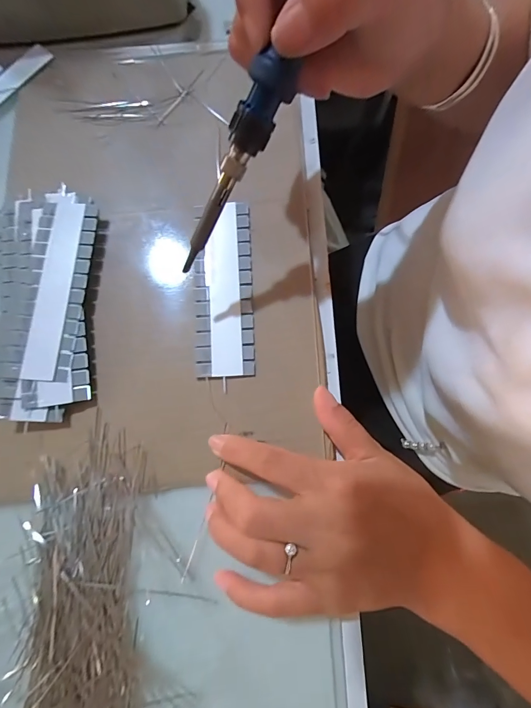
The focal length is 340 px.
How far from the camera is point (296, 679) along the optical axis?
20.4 centimetres

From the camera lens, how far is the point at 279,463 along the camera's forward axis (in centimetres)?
19.2

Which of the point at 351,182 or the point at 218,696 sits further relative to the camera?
the point at 351,182

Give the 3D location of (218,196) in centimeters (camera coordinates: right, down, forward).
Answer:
(-2.4, -8.2, 17.9)

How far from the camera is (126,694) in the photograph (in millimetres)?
192

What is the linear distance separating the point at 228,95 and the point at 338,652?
39.5 centimetres

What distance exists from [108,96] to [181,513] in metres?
0.32

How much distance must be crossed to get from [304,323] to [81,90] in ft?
0.86

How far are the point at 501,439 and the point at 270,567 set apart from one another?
0.17 metres

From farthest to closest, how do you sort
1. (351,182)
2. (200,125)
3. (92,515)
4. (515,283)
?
(351,182)
(200,125)
(92,515)
(515,283)

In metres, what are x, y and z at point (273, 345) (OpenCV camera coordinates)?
(0.005, -0.006, 0.233)

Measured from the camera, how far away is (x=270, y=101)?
15.7 centimetres

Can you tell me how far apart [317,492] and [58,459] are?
6.55 inches

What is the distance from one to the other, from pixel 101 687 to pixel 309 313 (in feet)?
0.82

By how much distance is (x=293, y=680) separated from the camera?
0.20 meters

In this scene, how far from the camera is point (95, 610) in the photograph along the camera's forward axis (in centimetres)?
20.0

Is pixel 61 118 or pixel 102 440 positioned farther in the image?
pixel 61 118

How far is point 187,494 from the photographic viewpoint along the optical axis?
22.1 centimetres

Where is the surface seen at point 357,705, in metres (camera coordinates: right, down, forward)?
(0.053, 0.201, 0.196)

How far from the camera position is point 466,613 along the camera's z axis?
17.9 cm

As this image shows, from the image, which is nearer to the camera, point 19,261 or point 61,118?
point 19,261

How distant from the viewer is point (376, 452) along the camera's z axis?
0.21 meters

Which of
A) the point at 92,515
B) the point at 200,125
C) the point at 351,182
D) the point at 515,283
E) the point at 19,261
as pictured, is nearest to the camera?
the point at 515,283
